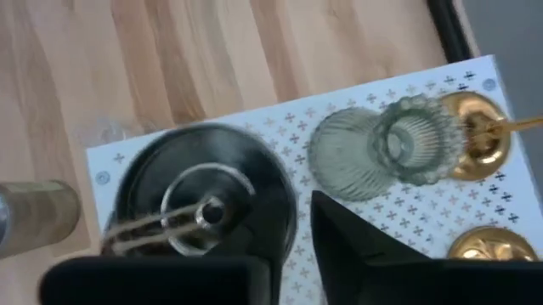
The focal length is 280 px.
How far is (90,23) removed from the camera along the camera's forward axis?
35.8 centimetres

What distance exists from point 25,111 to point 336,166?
0.394 m

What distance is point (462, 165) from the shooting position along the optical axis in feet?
0.635

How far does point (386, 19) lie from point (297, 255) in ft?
1.088

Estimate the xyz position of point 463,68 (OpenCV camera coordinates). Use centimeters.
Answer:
(15.0, -6.6, 21.1)

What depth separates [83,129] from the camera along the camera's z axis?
348 mm

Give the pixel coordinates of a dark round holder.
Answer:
(204,204)

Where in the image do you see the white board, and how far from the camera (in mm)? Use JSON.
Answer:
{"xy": [408, 222], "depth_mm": 200}

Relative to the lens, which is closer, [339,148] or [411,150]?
[411,150]

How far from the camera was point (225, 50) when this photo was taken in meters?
0.361

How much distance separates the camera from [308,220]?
0.201 m

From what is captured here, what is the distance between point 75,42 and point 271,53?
256mm

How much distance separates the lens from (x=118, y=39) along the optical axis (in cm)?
35.6

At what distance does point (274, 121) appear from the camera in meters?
0.207

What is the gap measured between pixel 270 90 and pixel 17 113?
322 millimetres

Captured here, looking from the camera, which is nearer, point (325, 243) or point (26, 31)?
point (325, 243)

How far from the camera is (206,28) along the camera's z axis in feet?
1.184

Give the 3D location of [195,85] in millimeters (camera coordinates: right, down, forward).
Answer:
(-98, -87, 357)
